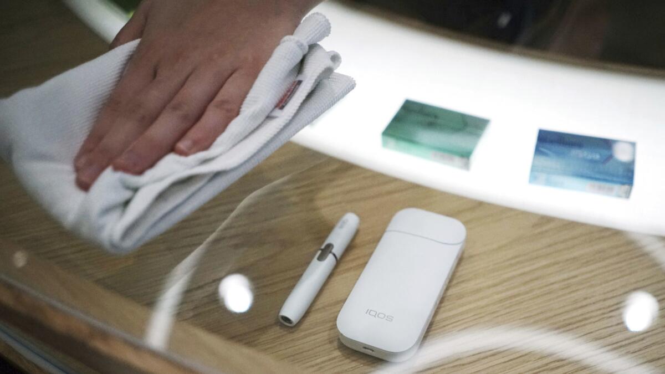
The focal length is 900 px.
distance from the white iqos device at x=401, y=285 to the white pen-shaped tool at x=319, y=270 is roughly 5.8 centimeters
The estimated depth of the green cigarette pack from the camera is 66.6 centimeters.
The distance between the lens and the spot at pixel x=646, y=106 is 68.7 centimeters.
From where the picture was taken, the spot at pixel x=627, y=170 is about 63.3 centimeters away.
